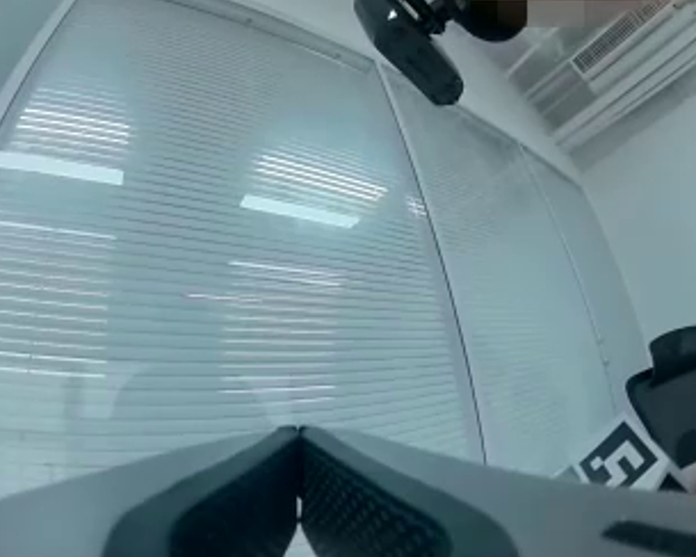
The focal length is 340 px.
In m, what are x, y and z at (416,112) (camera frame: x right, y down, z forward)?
(0.284, -0.648, 1.279)

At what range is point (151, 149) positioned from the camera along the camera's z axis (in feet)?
1.952

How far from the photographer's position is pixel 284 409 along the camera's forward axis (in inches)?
22.41

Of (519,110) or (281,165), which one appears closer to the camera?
(281,165)

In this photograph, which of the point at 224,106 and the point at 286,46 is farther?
the point at 286,46

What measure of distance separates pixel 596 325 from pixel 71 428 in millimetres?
2002

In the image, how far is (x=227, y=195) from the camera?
663 mm

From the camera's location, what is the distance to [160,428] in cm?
44.3

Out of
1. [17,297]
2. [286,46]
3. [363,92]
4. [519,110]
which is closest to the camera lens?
[17,297]

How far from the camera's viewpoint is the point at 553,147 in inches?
94.38

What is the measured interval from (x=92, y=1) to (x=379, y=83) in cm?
103.5

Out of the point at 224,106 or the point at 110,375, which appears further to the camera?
the point at 224,106

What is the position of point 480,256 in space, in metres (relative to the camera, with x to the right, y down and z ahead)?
(0.433, -0.068, 1.110)

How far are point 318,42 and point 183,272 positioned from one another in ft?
3.500

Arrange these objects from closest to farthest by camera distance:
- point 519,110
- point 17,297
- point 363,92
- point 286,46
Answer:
1. point 17,297
2. point 286,46
3. point 363,92
4. point 519,110

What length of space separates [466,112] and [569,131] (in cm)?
149.8

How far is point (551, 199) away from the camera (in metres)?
1.825

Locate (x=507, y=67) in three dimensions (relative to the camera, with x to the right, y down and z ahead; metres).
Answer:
(1.364, -1.694, 2.475)

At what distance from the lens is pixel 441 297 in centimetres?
91.9

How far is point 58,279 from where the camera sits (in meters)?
0.418

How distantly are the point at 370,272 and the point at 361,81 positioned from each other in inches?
31.67

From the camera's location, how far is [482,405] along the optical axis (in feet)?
2.807

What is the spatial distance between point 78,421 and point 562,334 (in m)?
1.511
